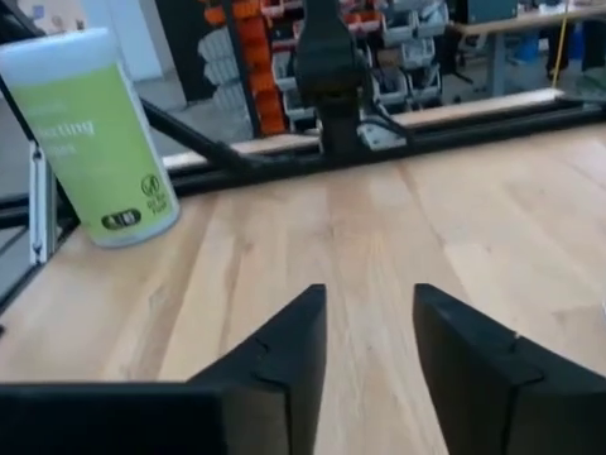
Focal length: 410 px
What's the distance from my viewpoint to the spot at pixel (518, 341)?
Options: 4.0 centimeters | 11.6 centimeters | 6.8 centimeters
6.8 centimeters
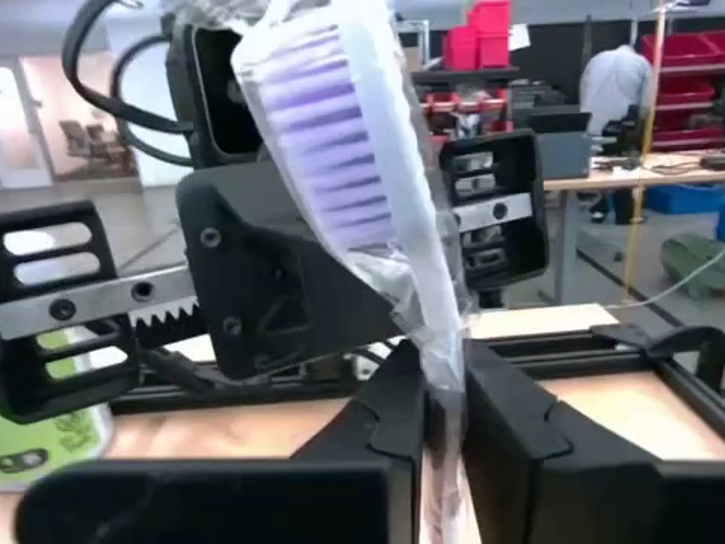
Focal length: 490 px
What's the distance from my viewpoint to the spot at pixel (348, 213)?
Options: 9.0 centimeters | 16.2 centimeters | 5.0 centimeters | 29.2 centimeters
9.0 centimeters
